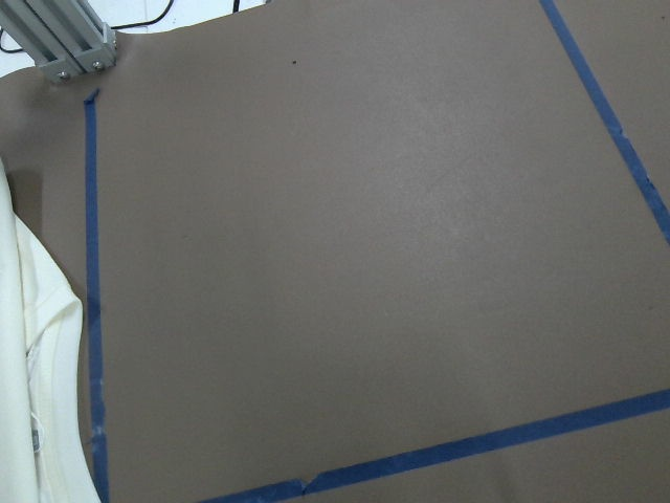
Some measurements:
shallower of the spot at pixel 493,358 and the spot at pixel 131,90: The spot at pixel 493,358.
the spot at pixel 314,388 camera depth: 309mm.
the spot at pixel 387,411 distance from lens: 297mm.
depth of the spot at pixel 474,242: 330mm.
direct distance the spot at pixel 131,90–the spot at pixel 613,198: 398mm.
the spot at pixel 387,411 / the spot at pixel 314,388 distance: 48mm.
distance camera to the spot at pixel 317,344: 320mm.
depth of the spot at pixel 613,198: 327mm.
